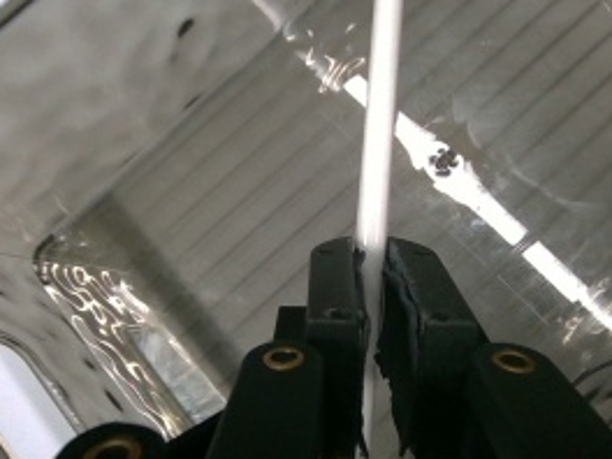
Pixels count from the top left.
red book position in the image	Can't see any red book
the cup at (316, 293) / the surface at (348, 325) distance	Not in view
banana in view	No
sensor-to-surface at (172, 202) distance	18 cm
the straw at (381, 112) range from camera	10 cm
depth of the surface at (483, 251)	16 cm
